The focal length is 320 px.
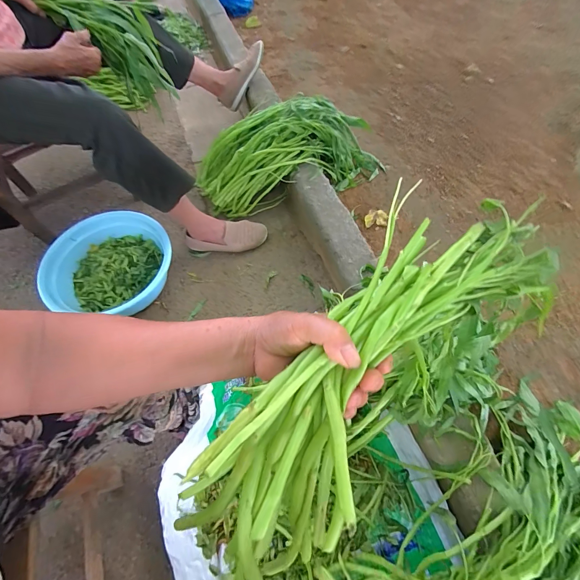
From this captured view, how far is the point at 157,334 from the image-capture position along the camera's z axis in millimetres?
284

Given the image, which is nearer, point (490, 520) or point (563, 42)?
point (490, 520)

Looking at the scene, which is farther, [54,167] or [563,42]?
[563,42]

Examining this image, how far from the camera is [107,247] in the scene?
871 millimetres

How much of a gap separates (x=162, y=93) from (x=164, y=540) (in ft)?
4.404

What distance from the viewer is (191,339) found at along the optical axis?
0.918 ft

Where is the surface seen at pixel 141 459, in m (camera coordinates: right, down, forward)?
(-0.308, 0.353, 0.676)

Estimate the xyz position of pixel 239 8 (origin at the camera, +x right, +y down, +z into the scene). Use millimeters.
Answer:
(-250, -1407, 1568)

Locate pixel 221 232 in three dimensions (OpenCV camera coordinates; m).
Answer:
(-0.186, -0.159, 0.870)

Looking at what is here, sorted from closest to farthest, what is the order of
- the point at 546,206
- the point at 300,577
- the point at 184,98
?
1. the point at 300,577
2. the point at 546,206
3. the point at 184,98

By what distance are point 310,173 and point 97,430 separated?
2.508 feet

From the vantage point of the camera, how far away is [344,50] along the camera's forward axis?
1417 mm

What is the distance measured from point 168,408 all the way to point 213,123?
1.159m

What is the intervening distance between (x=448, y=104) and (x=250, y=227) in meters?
0.899

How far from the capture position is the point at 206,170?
1.008 m

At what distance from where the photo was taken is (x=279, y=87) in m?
1.279

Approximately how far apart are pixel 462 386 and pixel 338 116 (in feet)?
2.586

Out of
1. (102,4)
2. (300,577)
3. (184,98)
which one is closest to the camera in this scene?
(300,577)

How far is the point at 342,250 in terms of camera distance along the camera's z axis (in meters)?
0.769

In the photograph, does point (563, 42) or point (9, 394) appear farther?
point (563, 42)

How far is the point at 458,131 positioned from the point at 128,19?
3.385 ft

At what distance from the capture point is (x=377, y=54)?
1371 mm

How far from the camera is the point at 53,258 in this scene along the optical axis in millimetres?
835
